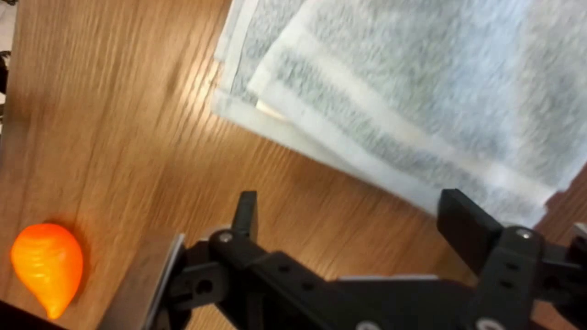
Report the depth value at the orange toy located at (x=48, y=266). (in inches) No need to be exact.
8 inches
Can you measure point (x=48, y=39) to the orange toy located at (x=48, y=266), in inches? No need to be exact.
5 inches
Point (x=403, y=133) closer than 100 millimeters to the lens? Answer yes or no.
No
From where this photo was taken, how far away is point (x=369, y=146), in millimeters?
178 millimeters
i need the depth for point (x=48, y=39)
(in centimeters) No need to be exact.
19 centimeters
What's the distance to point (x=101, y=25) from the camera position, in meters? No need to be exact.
0.18 meters
